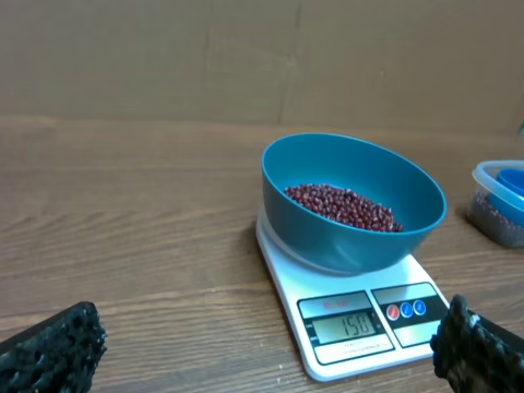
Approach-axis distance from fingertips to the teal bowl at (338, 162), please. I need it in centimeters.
30.3 centimeters
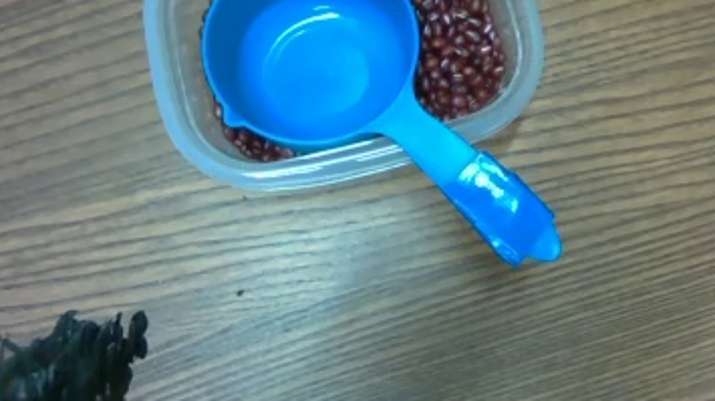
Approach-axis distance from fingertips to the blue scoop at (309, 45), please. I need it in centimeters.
22.2 centimeters
